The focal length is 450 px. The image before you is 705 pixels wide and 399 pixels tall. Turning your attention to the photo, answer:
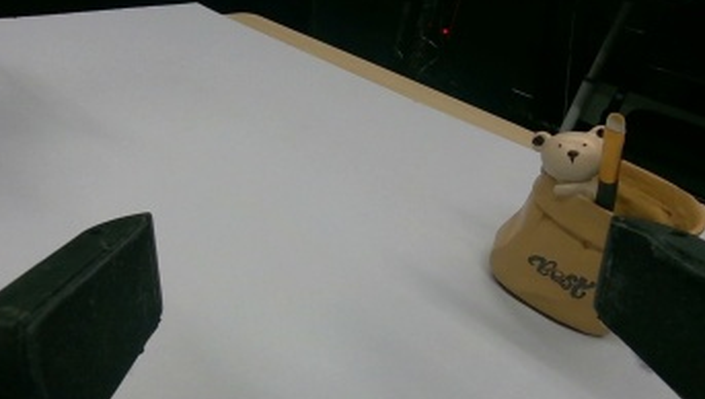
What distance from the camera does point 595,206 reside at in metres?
0.217

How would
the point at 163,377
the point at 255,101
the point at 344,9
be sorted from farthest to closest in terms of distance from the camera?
the point at 344,9 > the point at 255,101 > the point at 163,377

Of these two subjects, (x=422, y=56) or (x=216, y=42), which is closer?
(x=216, y=42)

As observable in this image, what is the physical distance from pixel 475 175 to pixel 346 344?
0.678 ft

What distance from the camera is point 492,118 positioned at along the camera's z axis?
0.539 m

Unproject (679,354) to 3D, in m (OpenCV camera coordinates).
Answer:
(0.051, 0.024, 0.071)

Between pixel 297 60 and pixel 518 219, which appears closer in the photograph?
pixel 518 219

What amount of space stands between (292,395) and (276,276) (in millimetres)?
72

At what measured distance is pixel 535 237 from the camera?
0.243 meters

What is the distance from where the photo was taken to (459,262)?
11.22 inches

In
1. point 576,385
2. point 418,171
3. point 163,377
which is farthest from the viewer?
point 418,171

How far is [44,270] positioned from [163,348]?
0.159m

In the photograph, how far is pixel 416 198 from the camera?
13.21 inches

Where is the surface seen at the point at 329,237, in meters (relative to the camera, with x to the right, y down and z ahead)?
(-0.015, 0.024, 0.285)

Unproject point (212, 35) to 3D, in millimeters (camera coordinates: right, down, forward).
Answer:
(-176, -205, 554)

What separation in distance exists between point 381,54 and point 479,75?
0.619m

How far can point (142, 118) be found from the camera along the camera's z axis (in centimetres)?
36.8

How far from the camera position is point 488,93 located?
2.124 meters

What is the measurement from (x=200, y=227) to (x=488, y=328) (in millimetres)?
179

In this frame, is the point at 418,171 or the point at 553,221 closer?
the point at 553,221

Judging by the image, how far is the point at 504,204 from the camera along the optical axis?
34.7 cm

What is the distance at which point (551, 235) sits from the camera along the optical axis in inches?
9.24

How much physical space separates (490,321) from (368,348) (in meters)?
0.073
